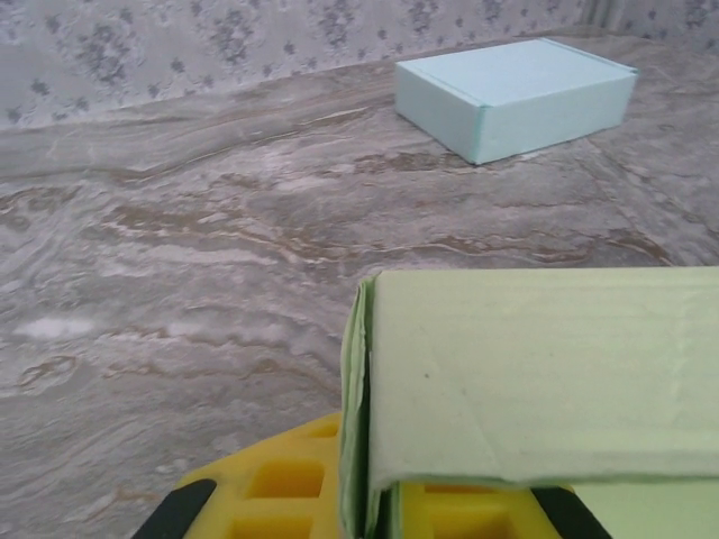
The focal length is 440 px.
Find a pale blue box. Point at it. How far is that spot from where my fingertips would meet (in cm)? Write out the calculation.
Where the fingertips would meet: pixel (371, 436), depth ≈ 9.3 cm
Pale blue box: pixel (500, 101), depth ≈ 28.3 cm
Forward = object depth - fingertip depth = 28.3 - 9.3 = 19.0 cm
Right of the fingertips ≈ 8.6 cm
Down from the fingertips ≈ -14.4 cm
Total distance = √(forward² + right² + down²) = √(19.0² + 8.6² + (-14.4)²) = 25.3 cm
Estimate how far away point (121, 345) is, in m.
0.187
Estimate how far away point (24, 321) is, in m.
0.196
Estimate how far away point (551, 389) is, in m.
0.058
